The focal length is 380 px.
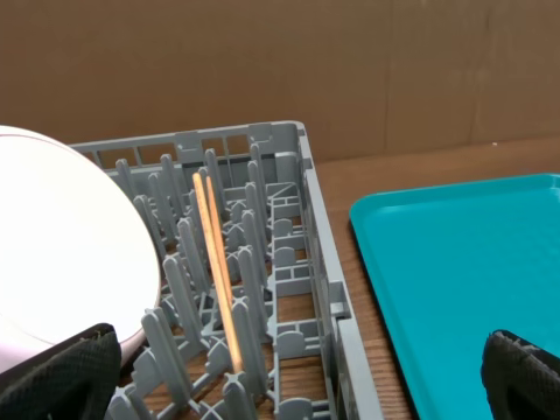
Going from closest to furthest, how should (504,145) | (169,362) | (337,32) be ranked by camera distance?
(169,362)
(337,32)
(504,145)

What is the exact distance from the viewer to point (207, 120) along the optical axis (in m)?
0.586

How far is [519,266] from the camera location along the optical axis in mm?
341

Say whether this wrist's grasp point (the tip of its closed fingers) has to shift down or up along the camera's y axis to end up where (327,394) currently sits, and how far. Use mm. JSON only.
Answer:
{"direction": "down", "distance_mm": 94}

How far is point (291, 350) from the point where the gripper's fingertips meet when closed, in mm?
204

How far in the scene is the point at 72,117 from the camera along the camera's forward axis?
1.907 ft

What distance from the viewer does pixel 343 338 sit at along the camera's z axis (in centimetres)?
17.7

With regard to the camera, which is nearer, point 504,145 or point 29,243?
point 29,243

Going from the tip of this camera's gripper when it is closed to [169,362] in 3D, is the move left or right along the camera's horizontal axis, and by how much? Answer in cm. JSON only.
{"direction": "left", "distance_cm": 7.4}

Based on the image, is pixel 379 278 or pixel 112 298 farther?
pixel 379 278

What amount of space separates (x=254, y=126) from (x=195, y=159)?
89mm

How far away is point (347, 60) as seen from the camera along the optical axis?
1.783 feet

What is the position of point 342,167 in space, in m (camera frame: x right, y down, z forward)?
(0.097, -0.066, 0.582)

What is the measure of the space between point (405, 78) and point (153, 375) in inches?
20.01

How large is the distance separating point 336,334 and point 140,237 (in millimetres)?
192

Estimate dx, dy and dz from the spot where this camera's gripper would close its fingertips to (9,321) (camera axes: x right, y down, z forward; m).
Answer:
(-0.137, 0.021, 0.098)

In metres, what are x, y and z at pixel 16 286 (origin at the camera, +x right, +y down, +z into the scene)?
(-0.139, 0.041, 0.208)

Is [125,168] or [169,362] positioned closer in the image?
[169,362]

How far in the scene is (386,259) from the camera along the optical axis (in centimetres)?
37.7

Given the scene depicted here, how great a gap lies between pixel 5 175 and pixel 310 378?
24.1 centimetres

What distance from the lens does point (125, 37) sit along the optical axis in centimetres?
52.6

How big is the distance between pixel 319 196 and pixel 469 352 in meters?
0.162

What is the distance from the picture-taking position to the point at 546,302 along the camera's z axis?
0.985 ft

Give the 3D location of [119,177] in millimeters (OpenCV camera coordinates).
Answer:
(-208, -42, 506)

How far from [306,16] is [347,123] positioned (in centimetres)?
16.4

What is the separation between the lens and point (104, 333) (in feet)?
0.297

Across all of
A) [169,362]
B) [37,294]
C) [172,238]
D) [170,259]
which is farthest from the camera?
[172,238]
